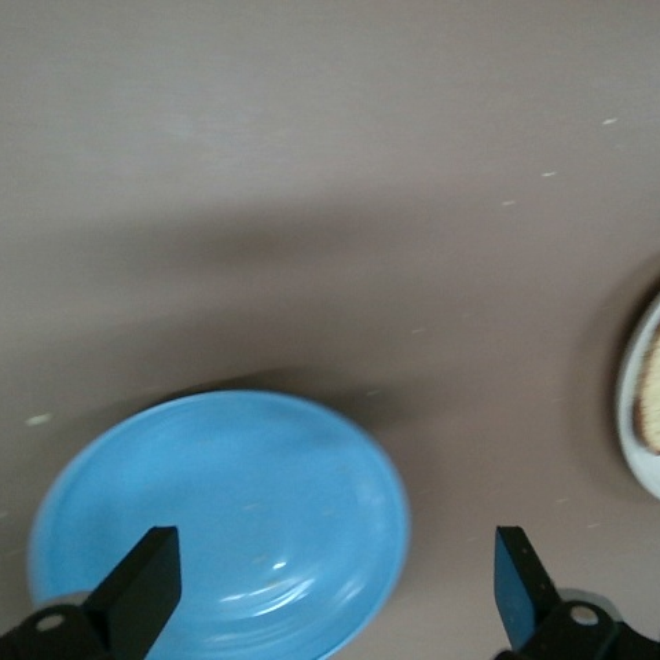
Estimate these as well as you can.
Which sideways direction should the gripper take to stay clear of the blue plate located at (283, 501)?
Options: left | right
right
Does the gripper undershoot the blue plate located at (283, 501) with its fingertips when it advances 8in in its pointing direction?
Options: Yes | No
No
